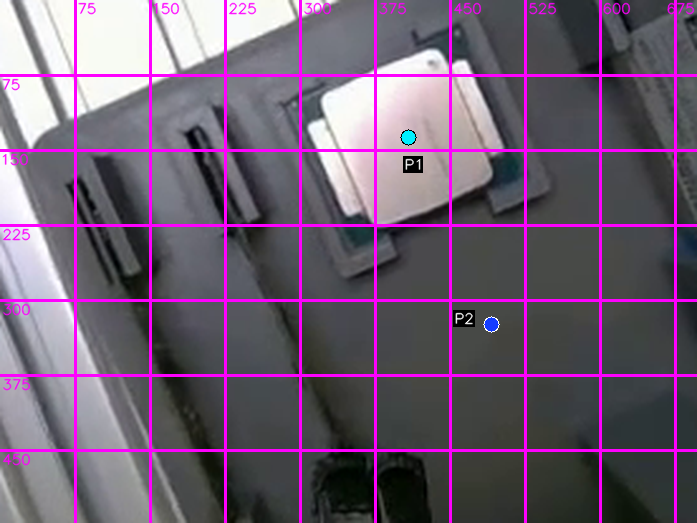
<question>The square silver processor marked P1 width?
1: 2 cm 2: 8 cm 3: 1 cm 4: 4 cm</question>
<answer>4: 4 cm</answer>
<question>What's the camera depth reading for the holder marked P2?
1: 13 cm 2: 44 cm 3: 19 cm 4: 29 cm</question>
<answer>4: 29 cm</answer>
